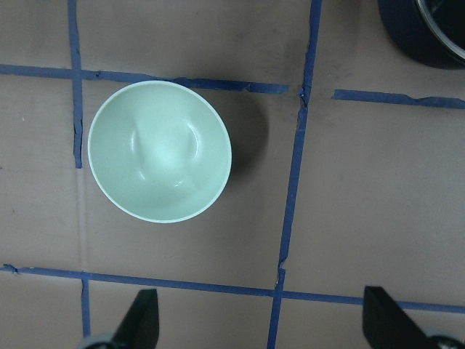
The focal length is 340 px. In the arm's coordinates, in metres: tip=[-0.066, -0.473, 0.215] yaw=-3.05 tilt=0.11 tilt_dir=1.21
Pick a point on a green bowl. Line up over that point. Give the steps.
Green bowl: pixel (158, 149)
Where the gripper would land: (254, 187)
Offset right in the picture ~ -0.100 m
Offset up in the picture ~ 0.043 m
Picture right, in the arm's axes = (cos(yaw), sin(yaw)) = (cos(-3.05), sin(-3.05)) = (-0.996, -0.091)
Picture up, in the arm's axes = (-sin(yaw), cos(yaw)) = (0.091, -0.996)
Move = offset right * picture right + offset up * picture up = -0.100 * (-0.996, -0.091) + 0.043 * (0.091, -0.996) = (0.104, -0.034) m
Target = tip + move = (-0.066, -0.473) + (0.104, -0.034) = (0.038, -0.507) m
Length of the move = sqrt(0.104**2 + (-0.034)**2) = 0.109 m
Lined up before the move (within 0.02 m)? 0.109 >= 0.02, so no
